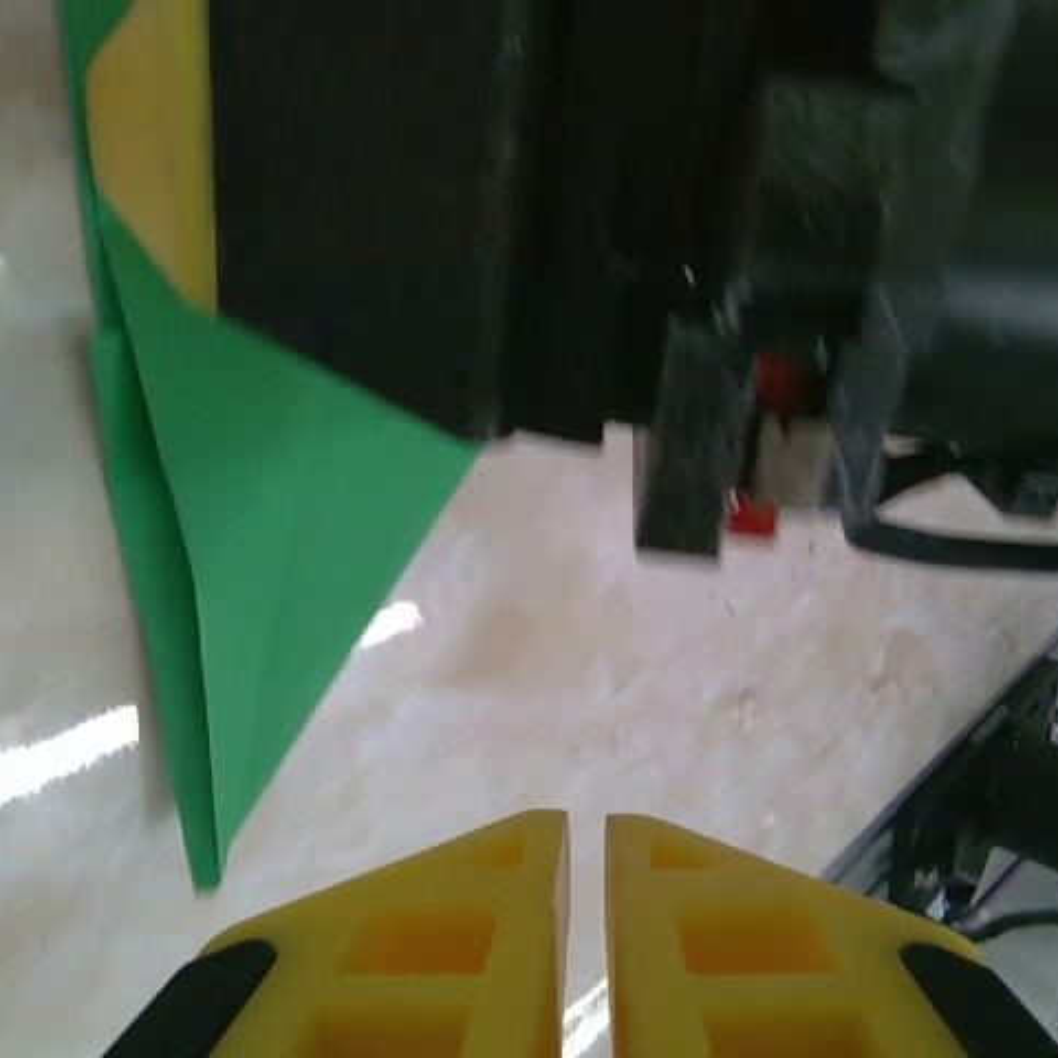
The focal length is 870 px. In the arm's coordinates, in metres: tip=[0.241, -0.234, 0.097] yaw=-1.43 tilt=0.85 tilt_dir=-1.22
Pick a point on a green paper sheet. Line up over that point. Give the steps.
Green paper sheet: pixel (276, 494)
Where the gripper would land: (233, 642)
Offset right in the picture: about 0.010 m
Offset up in the picture: about 0.024 m
Picture right, in the arm's axes = (cos(yaw), sin(yaw)) = (cos(-1.43), sin(-1.43)) = (0.140, -0.990)
Picture up, in the arm's axes = (-sin(yaw), cos(yaw)) = (0.990, 0.140)
Move = offset right * picture right + offset up * picture up = 0.010 * (0.140, -0.990) + 0.024 * (0.990, 0.140) = (0.025, -0.007) m
Goal = tip + move = (0.241, -0.234) + (0.025, -0.007) = (0.266, -0.241) m
Distance to move = sqrt(0.025^2 + (-0.007)^2) = 0.026 m
Lined up before the move (within 0.02 m)? 0.026 >= 0.02, so no
